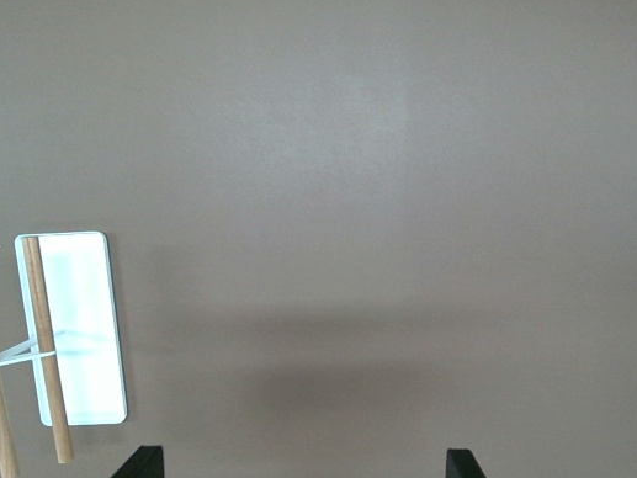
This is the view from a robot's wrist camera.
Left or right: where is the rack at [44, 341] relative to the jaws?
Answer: Left, judging by the image.
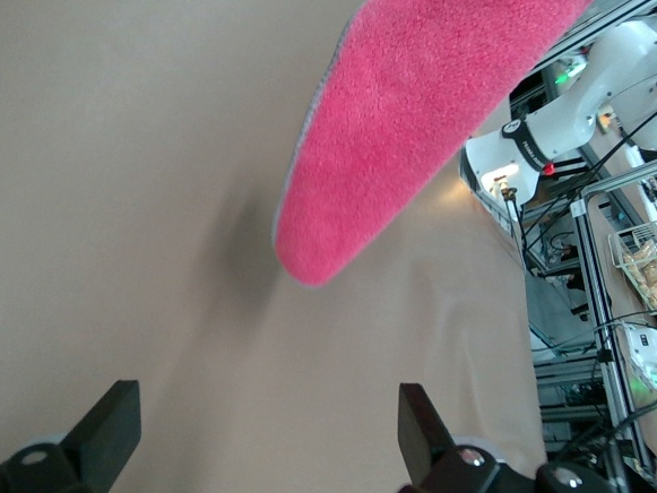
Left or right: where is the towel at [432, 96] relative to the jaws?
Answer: Right, judging by the image.
